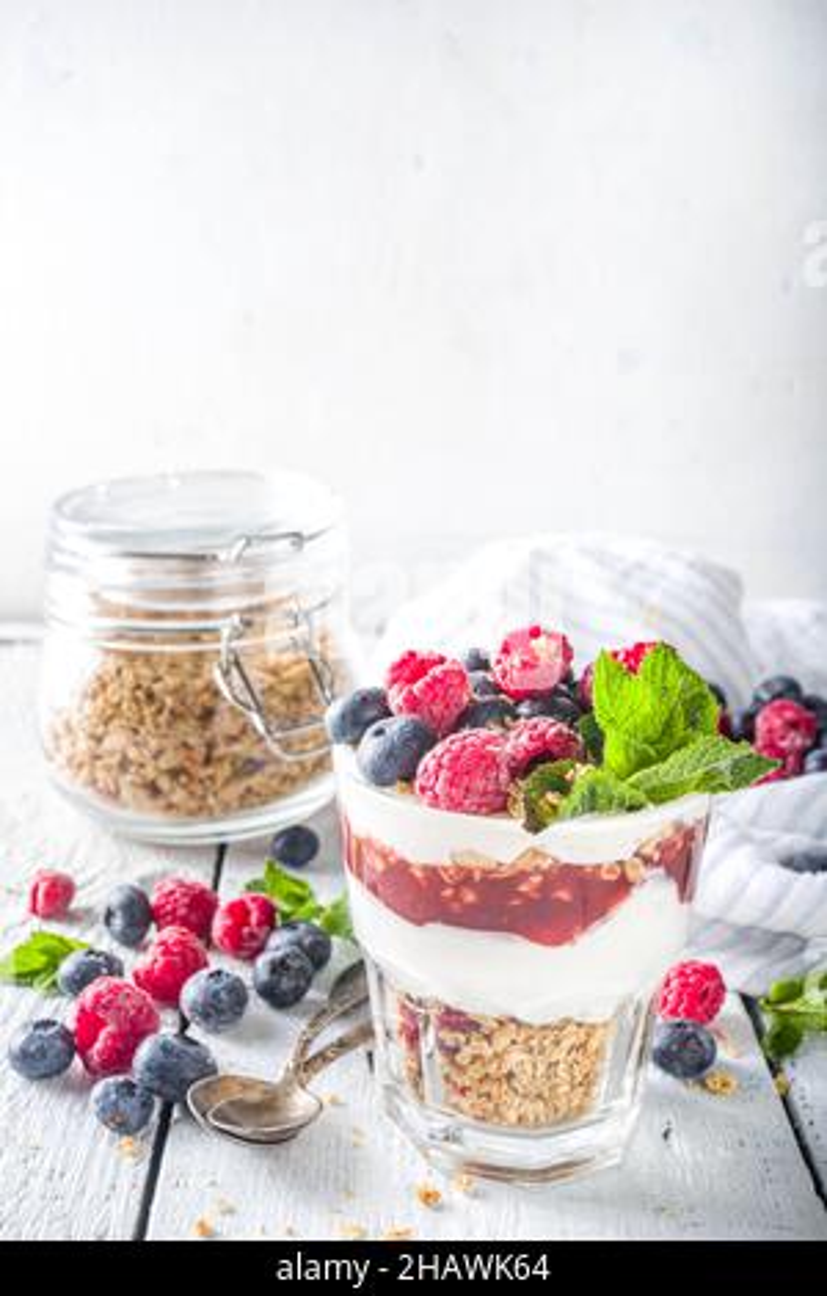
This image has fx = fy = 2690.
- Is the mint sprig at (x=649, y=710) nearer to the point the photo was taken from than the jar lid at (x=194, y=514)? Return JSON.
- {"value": true}
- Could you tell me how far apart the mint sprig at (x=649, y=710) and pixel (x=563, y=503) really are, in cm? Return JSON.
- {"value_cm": 49.9}
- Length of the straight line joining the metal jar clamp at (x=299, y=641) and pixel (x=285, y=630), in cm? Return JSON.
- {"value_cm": 0.6}
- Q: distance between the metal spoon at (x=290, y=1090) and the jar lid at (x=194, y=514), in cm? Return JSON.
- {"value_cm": 27.4}
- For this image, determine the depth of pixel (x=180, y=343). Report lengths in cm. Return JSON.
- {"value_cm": 109.7}
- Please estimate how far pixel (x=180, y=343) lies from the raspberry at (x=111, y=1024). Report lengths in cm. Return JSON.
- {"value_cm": 45.6}
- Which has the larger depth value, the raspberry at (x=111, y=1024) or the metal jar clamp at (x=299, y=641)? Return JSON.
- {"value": "metal jar clamp"}
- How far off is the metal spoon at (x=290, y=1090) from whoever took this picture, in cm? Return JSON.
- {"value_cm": 67.9}
